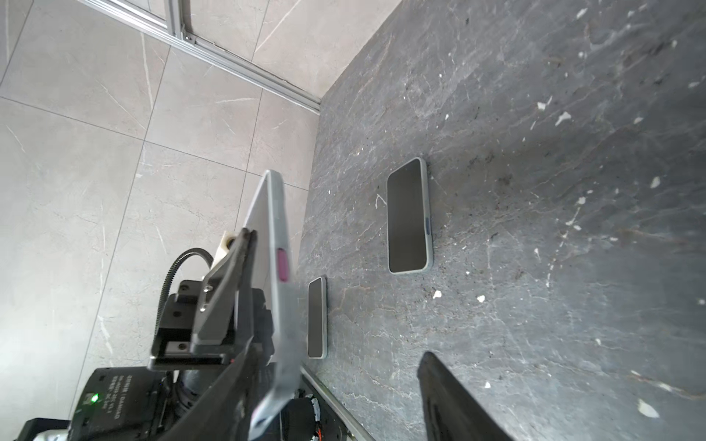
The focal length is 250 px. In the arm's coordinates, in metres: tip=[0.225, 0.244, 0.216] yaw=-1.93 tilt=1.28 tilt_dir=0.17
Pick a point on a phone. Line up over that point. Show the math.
Phone: pixel (410, 258)
Spot straight below the gripper: (561, 363)
Error right in the picture ≈ -0.117 m
Error up in the picture ≈ 0.115 m
Picture right, in the arm's axes = (cos(yaw), sin(yaw)) = (cos(-1.93), sin(-1.93)) = (-0.352, -0.936)
Picture up, in the arm's axes = (-sin(yaw), cos(yaw)) = (0.936, -0.352)
Move = error right × picture right + error up × picture up = -0.117 × (-0.352, -0.936) + 0.115 × (0.936, -0.352) = (0.149, 0.069) m
New position = tip + move = (0.225, 0.244) + (0.149, 0.069) = (0.374, 0.313) m
Distance to move = √(0.149² + 0.069²) = 0.164 m
Lined up before moving (within 0.02 m)? 0.164 ≥ 0.02, so no
